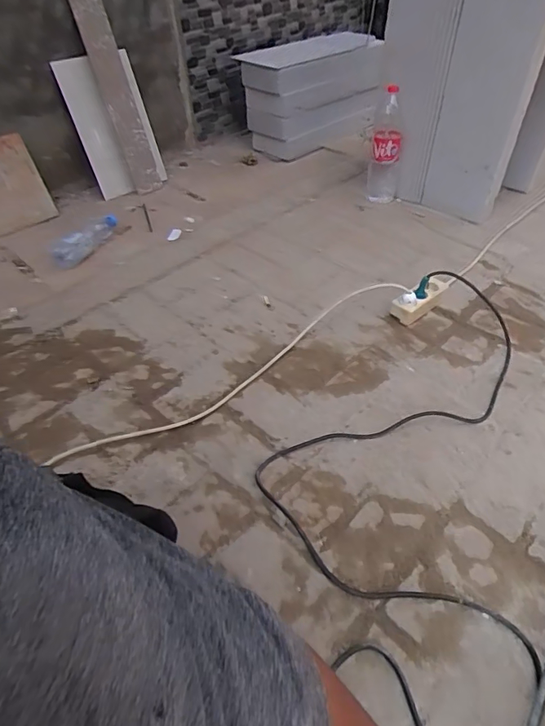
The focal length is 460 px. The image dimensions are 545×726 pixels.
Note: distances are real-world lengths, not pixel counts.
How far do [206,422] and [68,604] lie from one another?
74.4 cm

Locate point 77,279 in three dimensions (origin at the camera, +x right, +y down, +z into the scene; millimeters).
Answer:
(-561, -241, 1328)

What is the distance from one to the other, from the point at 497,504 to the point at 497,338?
0.42 meters

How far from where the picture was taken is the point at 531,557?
67.0 centimetres

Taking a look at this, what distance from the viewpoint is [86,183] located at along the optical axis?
1779mm

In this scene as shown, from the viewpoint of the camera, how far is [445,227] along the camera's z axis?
1346 mm

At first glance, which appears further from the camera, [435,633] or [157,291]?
[157,291]

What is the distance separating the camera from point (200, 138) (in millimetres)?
2022

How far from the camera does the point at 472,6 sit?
1.18m

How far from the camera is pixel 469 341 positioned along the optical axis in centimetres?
100.2

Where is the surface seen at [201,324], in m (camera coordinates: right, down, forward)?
(-0.167, -0.092, 1.092)

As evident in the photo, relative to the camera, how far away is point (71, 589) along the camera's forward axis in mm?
143

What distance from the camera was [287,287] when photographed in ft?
3.86

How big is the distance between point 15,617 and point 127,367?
36.02 inches

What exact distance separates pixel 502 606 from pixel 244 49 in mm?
2193

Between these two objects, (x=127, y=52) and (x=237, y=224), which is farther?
(x=127, y=52)

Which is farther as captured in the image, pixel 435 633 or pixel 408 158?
pixel 408 158

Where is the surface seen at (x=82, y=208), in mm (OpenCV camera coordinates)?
(-711, -580, 1726)

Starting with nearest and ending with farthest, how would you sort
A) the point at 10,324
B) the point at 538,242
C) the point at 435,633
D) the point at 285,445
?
the point at 435,633
the point at 285,445
the point at 10,324
the point at 538,242

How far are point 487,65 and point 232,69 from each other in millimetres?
1161

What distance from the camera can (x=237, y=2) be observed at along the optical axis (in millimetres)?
1889

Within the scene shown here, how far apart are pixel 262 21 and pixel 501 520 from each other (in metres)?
2.13

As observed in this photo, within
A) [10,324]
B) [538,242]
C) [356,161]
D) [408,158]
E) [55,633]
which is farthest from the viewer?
[356,161]
